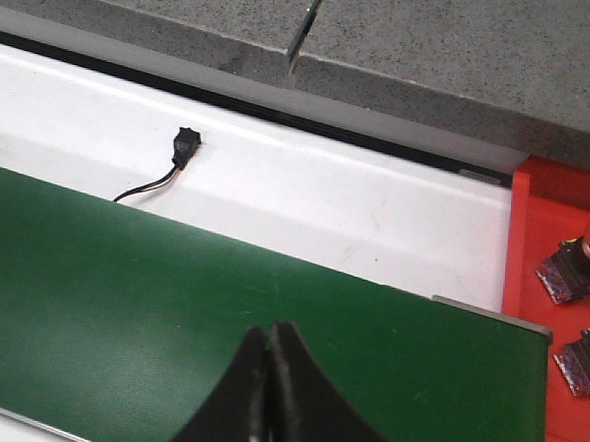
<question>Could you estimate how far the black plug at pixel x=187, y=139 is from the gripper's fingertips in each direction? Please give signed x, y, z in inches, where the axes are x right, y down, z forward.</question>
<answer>(-3.1, -4.5, 13.1)</answer>
